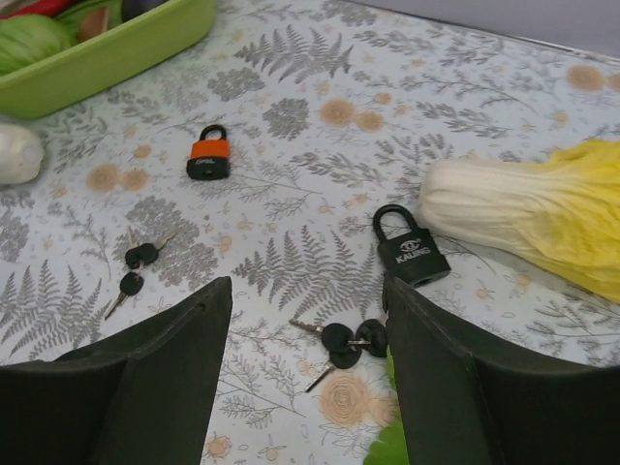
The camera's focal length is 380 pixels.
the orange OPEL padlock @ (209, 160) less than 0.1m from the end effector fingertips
no
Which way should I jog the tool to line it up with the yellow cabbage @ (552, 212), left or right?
right
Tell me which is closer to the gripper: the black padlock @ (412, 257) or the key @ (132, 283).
black padlock
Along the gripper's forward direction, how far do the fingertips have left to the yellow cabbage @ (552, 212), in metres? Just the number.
0.129
